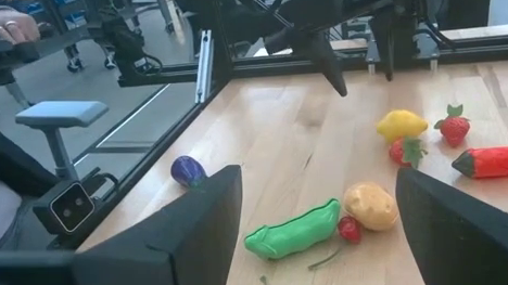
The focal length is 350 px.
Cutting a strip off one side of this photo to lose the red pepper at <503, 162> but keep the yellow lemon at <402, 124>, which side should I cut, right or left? right
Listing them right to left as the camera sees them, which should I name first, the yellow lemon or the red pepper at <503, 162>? the red pepper
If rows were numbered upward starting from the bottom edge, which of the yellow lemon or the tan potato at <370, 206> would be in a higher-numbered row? the yellow lemon
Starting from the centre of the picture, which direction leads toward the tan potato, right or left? right
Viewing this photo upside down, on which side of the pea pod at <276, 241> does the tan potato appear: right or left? left
